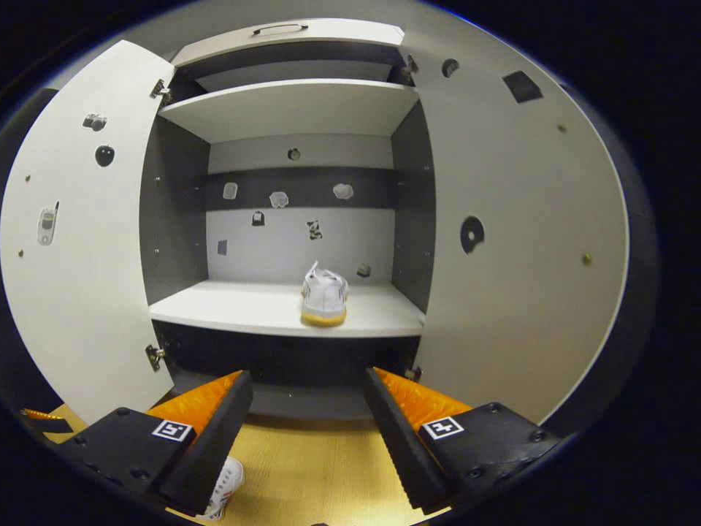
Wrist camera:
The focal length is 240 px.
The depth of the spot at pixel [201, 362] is 42.6 centimeters.
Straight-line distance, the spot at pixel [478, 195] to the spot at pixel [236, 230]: 55.6 centimeters.
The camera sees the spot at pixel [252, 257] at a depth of 57.3 centimeters.
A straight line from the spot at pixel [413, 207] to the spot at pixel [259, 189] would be 38.2 centimeters long.
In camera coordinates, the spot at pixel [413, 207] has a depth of 44.4 centimeters.
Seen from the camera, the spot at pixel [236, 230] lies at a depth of 55.5 centimeters.
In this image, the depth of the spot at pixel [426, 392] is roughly 10.3 centimeters.
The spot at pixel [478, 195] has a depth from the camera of 20.4 centimeters.
